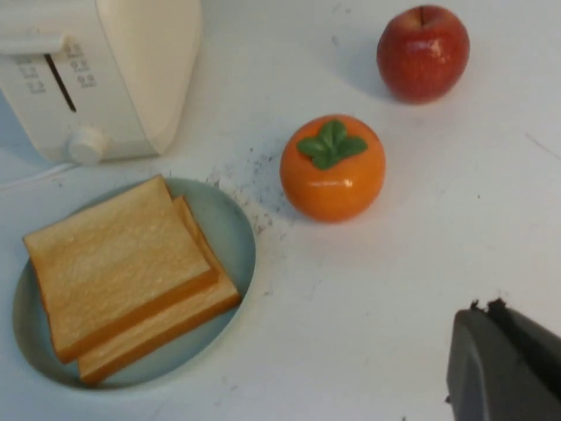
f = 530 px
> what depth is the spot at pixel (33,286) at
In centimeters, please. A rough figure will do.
41 cm
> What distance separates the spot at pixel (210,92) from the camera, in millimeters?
571 mm
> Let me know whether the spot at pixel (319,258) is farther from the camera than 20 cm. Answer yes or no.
yes
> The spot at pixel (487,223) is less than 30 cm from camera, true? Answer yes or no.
no
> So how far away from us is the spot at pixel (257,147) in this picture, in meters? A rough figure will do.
0.50 m
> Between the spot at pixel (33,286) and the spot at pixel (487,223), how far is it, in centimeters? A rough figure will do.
35 cm
